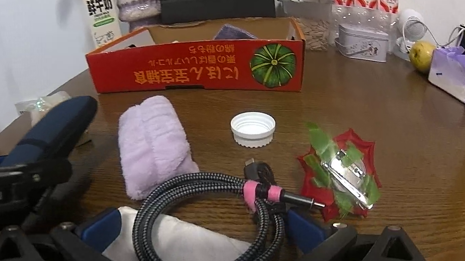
If a vertical line swept across the image from right to left, which would it hit last: the red-green foil flower @ (342,170) or the white cap @ (252,129)? the white cap
To spot the red-green foil flower @ (342,170) near the beginning of an edge-to-edge sweep of the photo, should the sweep begin at the right or left edge? right
If the white cap @ (252,129) is struck on the side facing away from the lilac towel roll, which way does it get knocked from the camera's view, left or right? left
Once the picture is rotated 180 degrees, which would have the larger top-origin y pixel value, the red-green foil flower @ (342,170) or the white cap @ (252,129)? the white cap
